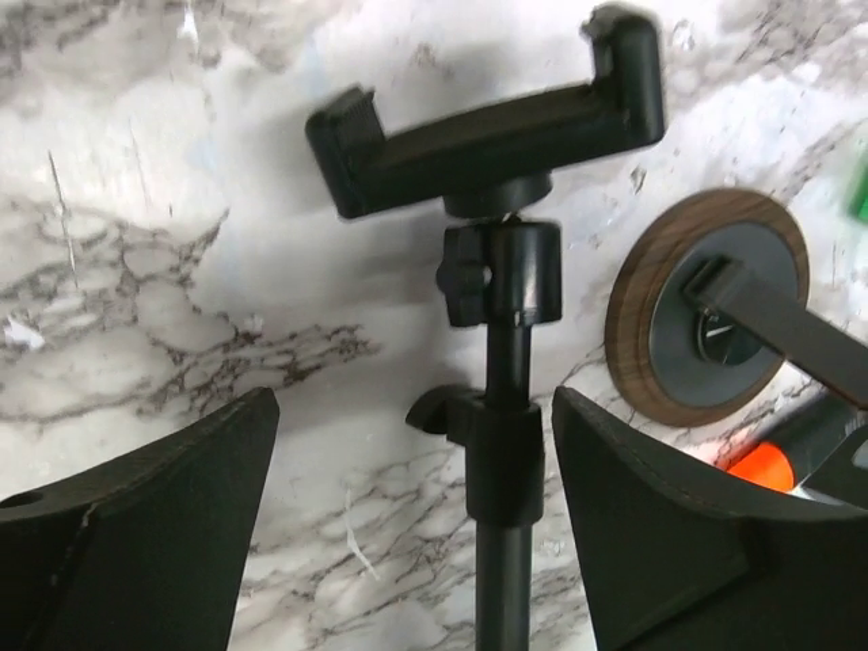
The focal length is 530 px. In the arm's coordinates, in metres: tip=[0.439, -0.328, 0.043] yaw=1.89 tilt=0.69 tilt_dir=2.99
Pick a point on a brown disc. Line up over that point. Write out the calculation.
Brown disc: at (703, 213)
Going straight down, the gripper lands at: (392, 373)
Offset right in the picture ~ 0.110 m
Offset up in the picture ~ 0.048 m
Picture right, in the arm's axes = (cos(yaw), sin(yaw)) = (cos(1.89), sin(1.89)) = (-0.314, 0.949)
Picture up, in the arm's axes = (-sin(yaw), cos(yaw)) = (-0.949, -0.314)
Move = offset right * picture right + offset up * picture up = 0.110 * (-0.314, 0.949) + 0.048 * (-0.949, -0.314) = (-0.080, 0.089) m
Goal = tip + move = (0.439, -0.328) + (-0.080, 0.089) = (0.359, -0.239) m
Length of the move = sqrt((-0.080)**2 + 0.089**2) = 0.120 m
Lined up before the move (within 0.02 m)? 0.120 >= 0.02, so no
